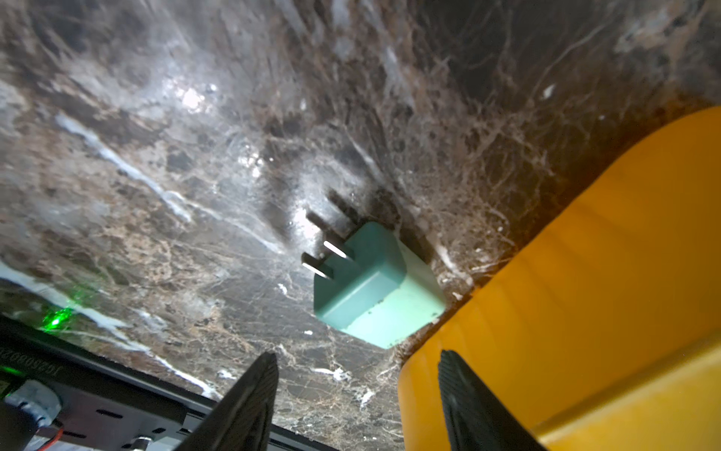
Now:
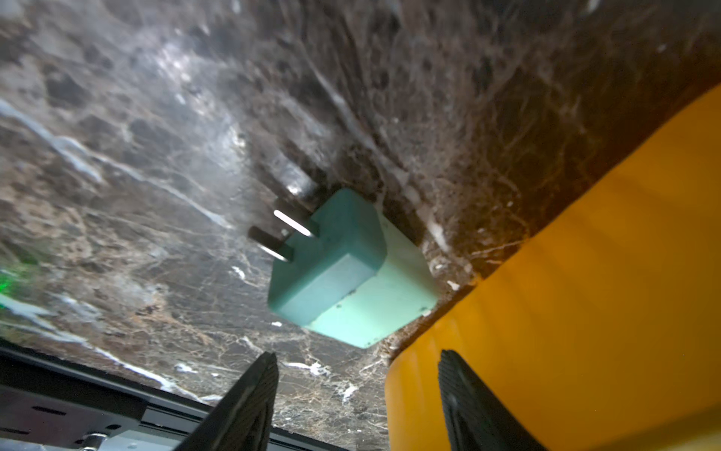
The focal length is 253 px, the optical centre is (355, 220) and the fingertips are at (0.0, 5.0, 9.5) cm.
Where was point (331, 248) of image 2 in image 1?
[366, 267]
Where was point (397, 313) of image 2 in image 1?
[413, 319]
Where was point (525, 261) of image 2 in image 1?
[516, 274]
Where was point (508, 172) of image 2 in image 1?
[496, 205]
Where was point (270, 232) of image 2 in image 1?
[313, 255]
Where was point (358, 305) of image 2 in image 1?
[384, 312]
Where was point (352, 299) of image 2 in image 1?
[380, 307]
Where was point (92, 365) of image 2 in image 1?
[149, 372]
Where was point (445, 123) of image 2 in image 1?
[446, 172]
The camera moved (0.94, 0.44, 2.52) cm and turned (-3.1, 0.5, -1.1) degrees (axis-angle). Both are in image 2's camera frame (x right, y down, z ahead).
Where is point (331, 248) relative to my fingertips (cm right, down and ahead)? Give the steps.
Same point in image 1: (366, 267)
Lens distortion: small
Corrected for the turn = (366, 267) rotated by (3.1, -0.5, 1.1) degrees = (363, 253)
Disparity in x = 363 - 331 = 32 px
Pixels from centre = 363 - 355 = 8 px
Depth = (focal length * move right - pixels from centre * move ahead) / disparity = (253 * 0.94 - 8 * 2.52) / 32 = (237.82 - 20.16) / 32 = 217.66 / 32 = 6.8 cm
Right of the camera = (x - centre x) * depth / focal length = (331 - 355) * 6.8 / 253 = -0.6 cm
Down from the camera = (y - centre y) * depth / focal length = (248 - 220) * 6.8 / 253 = 0.8 cm
Offset = (right, down, depth) - fingertips = (-0.6, 0.8, 6.8) - (0.0, 5.0, 9.5) = (-0.6, -4.2, -2.7) cm
Between the fingers? no
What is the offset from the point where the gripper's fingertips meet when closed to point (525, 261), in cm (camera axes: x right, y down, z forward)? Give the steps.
Same point in image 1: (516, 274)
Lens distortion: small
Corrected for the turn = (516, 274) rotated by (3.1, -0.5, 1.1) degrees = (510, 263)
Disparity in x = 510 - 525 = -15 px
Pixels from centre = 510 - 355 = 155 px
Depth = (focal length * move right - pixels from centre * move ahead) / disparity = (253 * 0.94 - 155 * 2.52) / (-15) = (237.82 - 390.6) / (-15) = -152.78 / (-15) = 10.2 cm
Right of the camera = (x - centre x) * depth / focal length = (525 - 355) * 10.2 / 253 = 6.9 cm
Down from the camera = (y - centre y) * depth / focal length = (261 - 220) * 10.2 / 253 = 1.7 cm
Offset = (right, down, depth) - fingertips = (6.9, 1.7, 10.2) - (0.0, 5.0, 9.5) = (6.9, -3.3, 0.7) cm
Between the fingers? no
